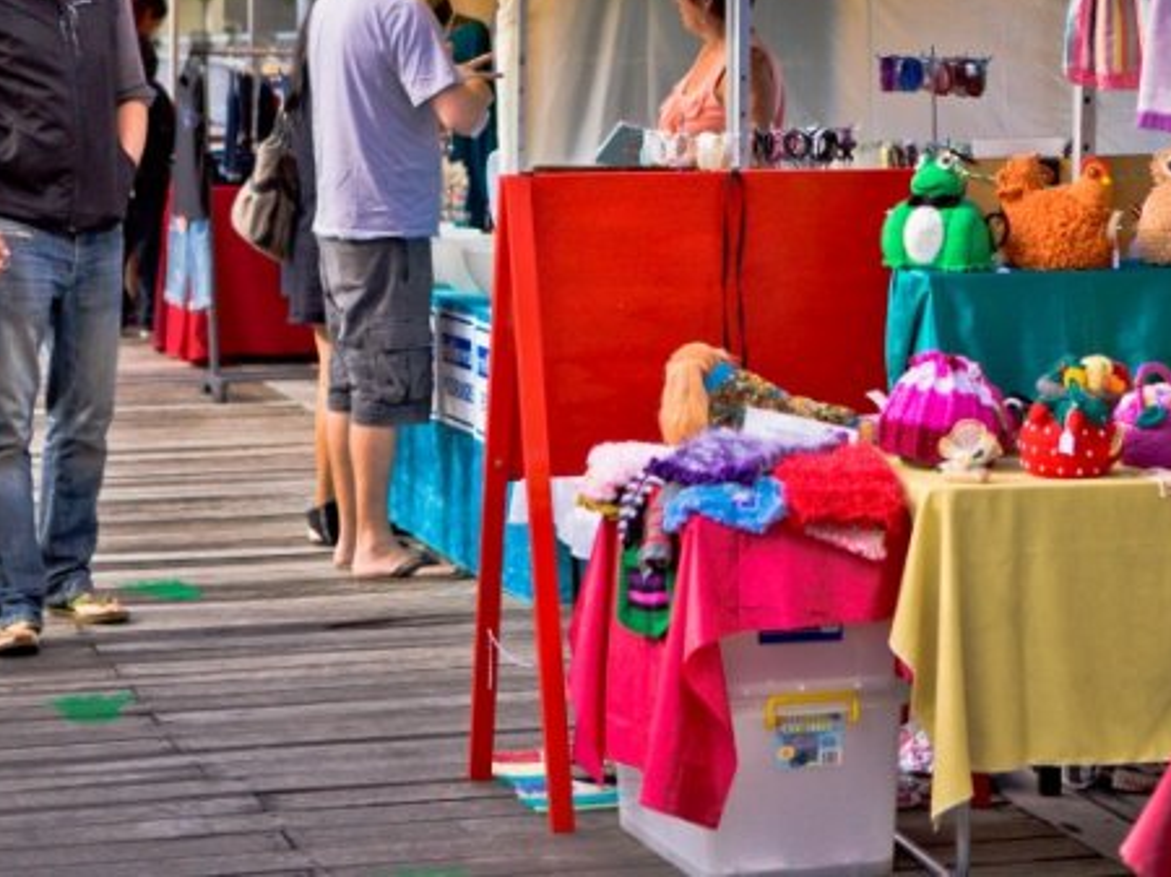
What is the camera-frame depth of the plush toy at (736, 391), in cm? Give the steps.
Edge pixels: (659, 432), (859, 415)
Real span across the line of sight ≈ 36.5 cm
Apparent span = √((859 − 659)² + (432 − 415)²) = 201 px
Focal length ≈ 3150 px
Distance = focal length × real span / apparent span = 3150 × 36.5 / 201 = 572.0 cm
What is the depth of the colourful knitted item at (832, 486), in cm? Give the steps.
Edge pixels: (775, 480), (902, 480)
Real span across the line of sight ≈ 20.5 cm
Apparent span = 902 − 775 = 127 px
Distance = focal length × real span / apparent span = 3150 × 20.5 / 127 = 508.5 cm
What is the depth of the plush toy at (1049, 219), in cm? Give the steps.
Edge pixels: (998, 212), (1118, 212)
Real span across the line of sight ≈ 22.4 cm
Apparent span = 1118 − 998 = 120 px
Distance = focal length × real span / apparent span = 3150 × 22.4 / 120 = 588.0 cm
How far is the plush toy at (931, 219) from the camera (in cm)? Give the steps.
Edge pixels: (937, 152), (937, 270)
Real span across the line of sight ≈ 21.9 cm
Apparent span = 270 − 152 = 118 px
Distance = focal length × real span / apparent span = 3150 × 21.9 / 118 = 584.6 cm
